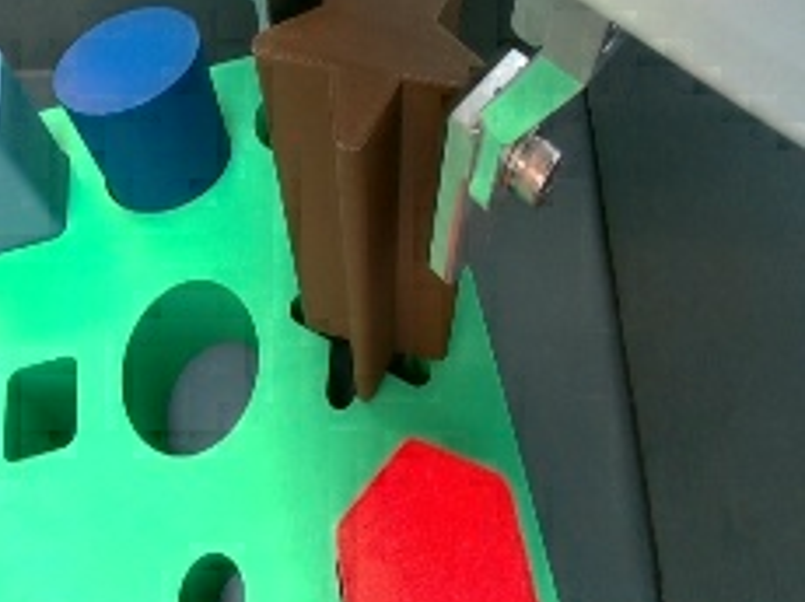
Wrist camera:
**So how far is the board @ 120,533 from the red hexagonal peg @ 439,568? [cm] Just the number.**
11.6

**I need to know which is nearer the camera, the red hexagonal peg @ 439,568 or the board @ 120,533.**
red hexagonal peg

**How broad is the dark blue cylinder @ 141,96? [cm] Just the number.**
4.8

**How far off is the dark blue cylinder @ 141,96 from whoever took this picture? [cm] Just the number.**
18.9

